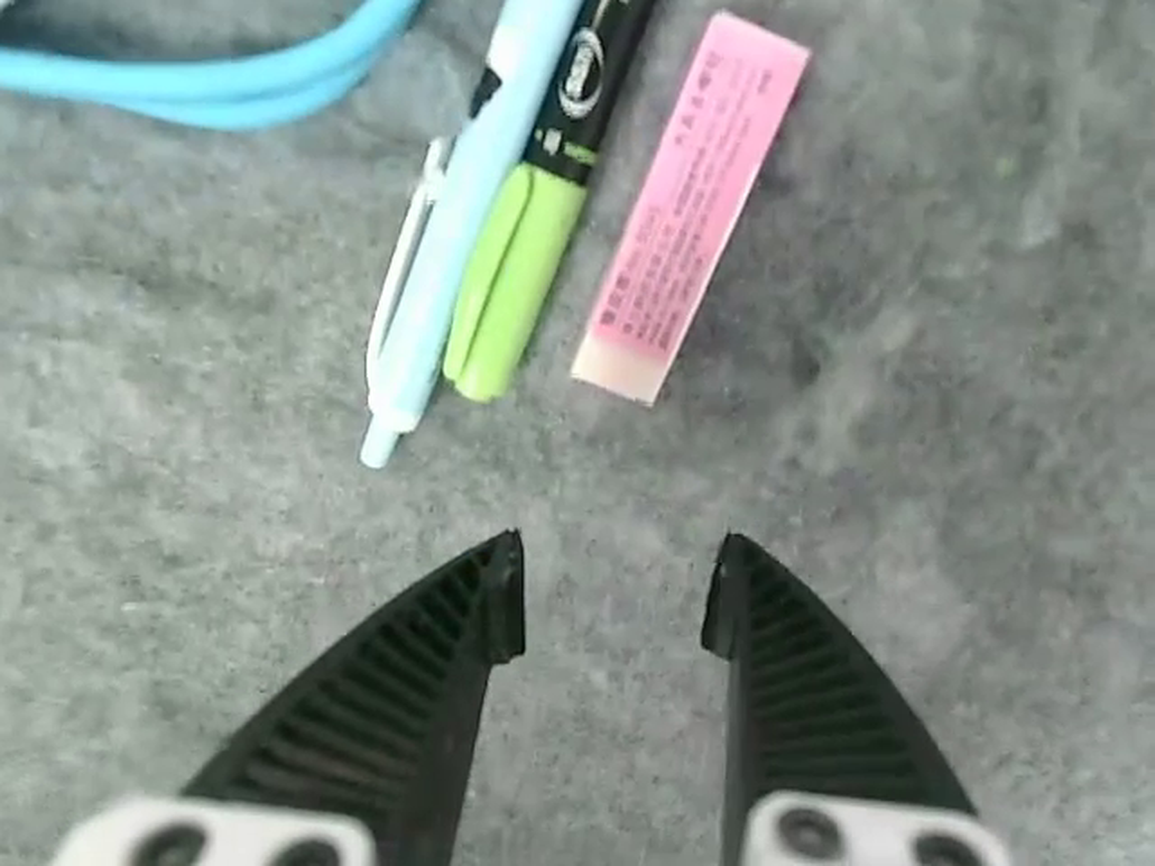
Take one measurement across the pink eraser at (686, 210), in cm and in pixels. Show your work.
Real span ≈ 1.6 cm
Edges: (642, 191), (733, 230)
Span in the image = sqrt((733 - 642)^2 + (230 - 191)^2) = 99 px
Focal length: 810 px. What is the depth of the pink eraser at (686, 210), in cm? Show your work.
Depth = focal length * real span / span in the image = 810 * 1.6 / 99 = 13.1 cm
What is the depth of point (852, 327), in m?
0.149
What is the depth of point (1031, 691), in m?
0.178
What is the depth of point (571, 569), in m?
0.167
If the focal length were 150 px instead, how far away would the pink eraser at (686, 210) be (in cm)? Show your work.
Depth = focal length * real span / span in the image = 150 * 1.6 / 99 = 2.4 cm
